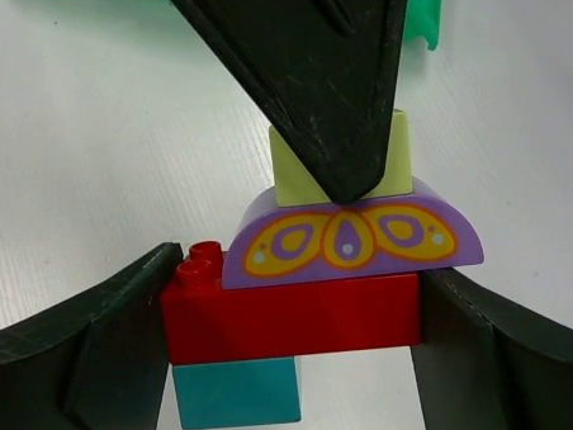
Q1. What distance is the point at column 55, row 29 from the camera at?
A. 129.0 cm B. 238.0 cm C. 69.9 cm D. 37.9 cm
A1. D

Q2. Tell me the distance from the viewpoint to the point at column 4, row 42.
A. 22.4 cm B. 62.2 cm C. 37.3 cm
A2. C

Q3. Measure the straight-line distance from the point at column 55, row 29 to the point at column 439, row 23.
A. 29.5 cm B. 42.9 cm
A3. A

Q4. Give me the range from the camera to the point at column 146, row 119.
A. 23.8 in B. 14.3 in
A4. B

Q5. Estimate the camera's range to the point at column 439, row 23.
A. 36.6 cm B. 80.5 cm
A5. A

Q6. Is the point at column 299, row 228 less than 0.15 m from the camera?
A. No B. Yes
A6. B

